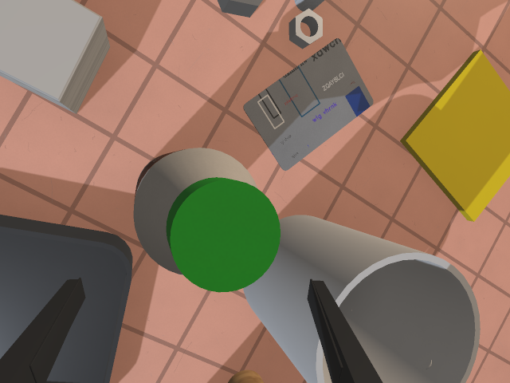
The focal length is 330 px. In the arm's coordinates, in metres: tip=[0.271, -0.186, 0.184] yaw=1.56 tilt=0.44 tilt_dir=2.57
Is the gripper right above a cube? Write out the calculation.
Cube: pixel (40, 46)
Spot straight below the gripper: (172, 235)
Offset right in the picture ≈ -0.062 m
Offset up in the picture ≈ 0.099 m
Picture right, in the arm's axes = (cos(yaw), sin(yaw)) = (cos(1.56), sin(1.56)) = (0.011, 1.000)
Picture up, in the arm's axes = (-sin(yaw), cos(yaw)) = (-1.000, 0.011)
Move = offset right * picture right + offset up * picture up = -0.062 * (0.011, 1.000) + 0.099 * (-1.000, 0.011) = (-0.100, -0.061) m
Target = tip + move = (0.271, -0.186) + (-0.100, -0.061) = (0.171, -0.247) m
Distance to move = sqrt((-0.100)^2 + (-0.061)^2) = 0.117 m
Lined up (within 0.02 m)? 0.117 >= 0.02, so no
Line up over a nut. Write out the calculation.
Nut: pixel (312, 25)
Spot straight below the gripper: (172, 235)
Offset right in the picture ≈ 0.095 m
Offset up in the picture ≈ 0.139 m
Picture right, in the arm's axes = (cos(yaw), sin(yaw)) = (cos(1.56), sin(1.56)) = (0.011, 1.000)
Picture up, in the arm's axes = (-sin(yaw), cos(yaw)) = (-1.000, 0.011)
Move = offset right * picture right + offset up * picture up = 0.095 * (0.011, 1.000) + 0.139 * (-1.000, 0.011) = (-0.138, 0.097) m
Target = tip + move = (0.271, -0.186) + (-0.138, 0.097) = (0.133, -0.089) m
Distance to move = sqrt((-0.138)^2 + 0.097^2) = 0.169 m
Lined up to begin with (within 0.02 m)? 0.169 >= 0.02, so no
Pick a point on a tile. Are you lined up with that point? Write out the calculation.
Tile: pixel (472, 136)
Spot straight below the gripper: (172, 235)
Offset right in the picture ≈ 0.233 m
Offset up in the picture ≈ 0.068 m
Picture right, in the arm's axes = (cos(yaw), sin(yaw)) = (cos(1.56), sin(1.56)) = (0.011, 1.000)
Picture up, in the arm's axes = (-sin(yaw), cos(yaw)) = (-1.000, 0.011)
Move = offset right * picture right + offset up * picture up = 0.233 * (0.011, 1.000) + 0.068 * (-1.000, 0.011) = (-0.065, 0.234) m
Target = tip + move = (0.271, -0.186) + (-0.065, 0.234) = (0.206, 0.048) m
Distance to move = sqrt((-0.065)^2 + 0.234^2) = 0.243 m
Lined up (within 0.02 m)? 0.243 >= 0.02, so no
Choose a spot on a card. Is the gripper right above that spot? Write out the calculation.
Card: pixel (309, 104)
Spot straight below the gripper: (172, 235)
Offset right in the picture ≈ 0.095 m
Offset up in the picture ≈ 0.087 m
Picture right, in the arm's axes = (cos(yaw), sin(yaw)) = (cos(1.56), sin(1.56)) = (0.011, 1.000)
Picture up, in the arm's axes = (-sin(yaw), cos(yaw)) = (-1.000, 0.011)
Move = offset right * picture right + offset up * picture up = 0.095 * (0.011, 1.000) + 0.087 * (-1.000, 0.011) = (-0.086, 0.096) m
Target = tip + move = (0.271, -0.186) + (-0.086, 0.096) = (0.185, -0.090) m
Distance to move = sqrt((-0.086)^2 + 0.096^2) = 0.129 m
Lined up (within 0.02 m)? 0.129 >= 0.02, so no
